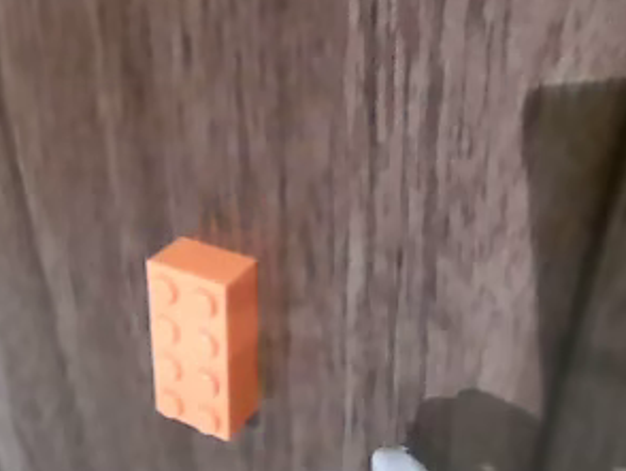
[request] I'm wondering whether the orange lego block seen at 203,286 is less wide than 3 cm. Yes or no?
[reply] yes
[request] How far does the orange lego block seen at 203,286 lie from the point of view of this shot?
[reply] 12.4 cm
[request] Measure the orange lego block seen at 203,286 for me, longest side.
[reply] 3.4 cm
